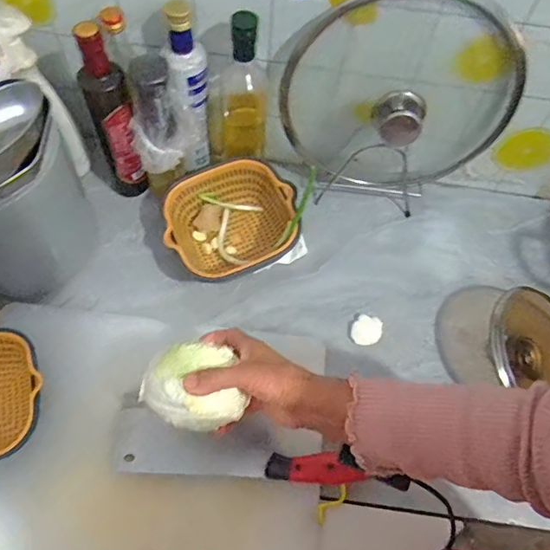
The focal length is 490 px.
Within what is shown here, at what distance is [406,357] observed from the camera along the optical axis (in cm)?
68.7

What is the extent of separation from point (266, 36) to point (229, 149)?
177mm

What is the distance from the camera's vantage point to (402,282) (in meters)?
0.746

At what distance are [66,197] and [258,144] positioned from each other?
0.931ft

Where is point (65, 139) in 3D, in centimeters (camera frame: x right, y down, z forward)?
(-31.3, -20.2, 71.5)

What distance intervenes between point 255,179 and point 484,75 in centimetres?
33.4

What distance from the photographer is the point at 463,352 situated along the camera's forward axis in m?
0.701

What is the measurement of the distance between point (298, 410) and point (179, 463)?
208mm

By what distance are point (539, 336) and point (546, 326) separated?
0.020m

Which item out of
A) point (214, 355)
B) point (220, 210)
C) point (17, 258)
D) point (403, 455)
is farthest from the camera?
point (220, 210)

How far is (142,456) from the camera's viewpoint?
587 mm

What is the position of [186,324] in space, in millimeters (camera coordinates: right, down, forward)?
(-122, 68, 676)

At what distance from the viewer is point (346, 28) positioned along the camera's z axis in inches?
23.46

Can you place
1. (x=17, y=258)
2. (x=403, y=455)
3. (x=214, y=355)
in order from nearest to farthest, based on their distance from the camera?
(x=403, y=455), (x=214, y=355), (x=17, y=258)

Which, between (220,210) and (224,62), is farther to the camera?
(220,210)

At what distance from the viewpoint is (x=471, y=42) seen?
59.3cm

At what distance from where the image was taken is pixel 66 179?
2.079 feet

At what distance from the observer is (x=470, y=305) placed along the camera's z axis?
2.411 ft

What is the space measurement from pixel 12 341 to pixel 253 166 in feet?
1.267

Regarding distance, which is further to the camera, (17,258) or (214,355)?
(17,258)

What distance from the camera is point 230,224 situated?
0.745 m

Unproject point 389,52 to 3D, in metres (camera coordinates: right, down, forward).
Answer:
(0.147, -0.286, 0.623)

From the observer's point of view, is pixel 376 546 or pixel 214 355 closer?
pixel 214 355
